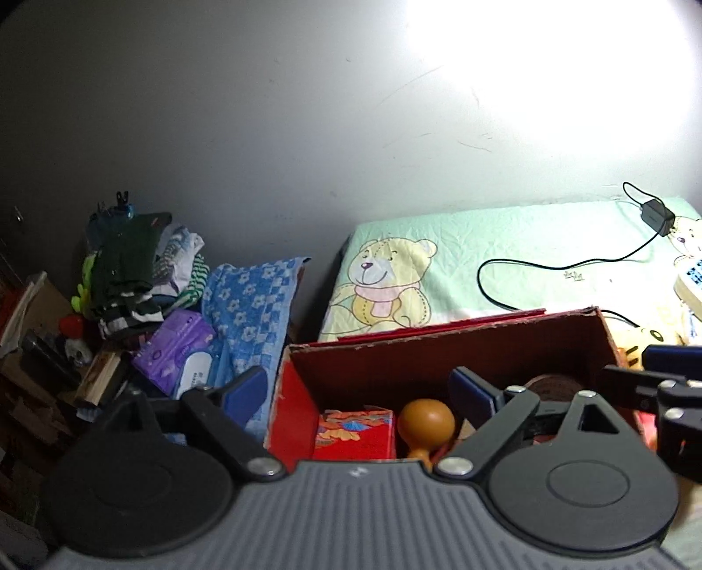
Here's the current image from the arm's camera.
**Question:** What depth does the camera see the gourd @ (426,421) at? Give it in centimetres. No need to be exact.
**Answer:** approximately 29 cm

**Question:** For the spot at (381,126) and the spot at (563,520), whose distance to the camera is larger?
**Answer:** the spot at (381,126)

**Question:** Work out how far the spot at (616,167) is from the camera's viewpoint. Give it in centimetres. No need to be exact.
**Answer:** approximately 46 cm

**Question:** How far is the spot at (498,258) from me, looking through this camera? Give it in centimetres. No need to be exact.
**Answer:** approximately 49 cm

**Question:** Report the depth value at the spot at (352,157). Give it in centimetres. No need to be exact.
**Answer:** approximately 57 cm

**Question:** Checking: how far is the spot at (240,119) from my camera right now? Give it in centimetres. No need to be exact.
**Answer:** approximately 53 cm

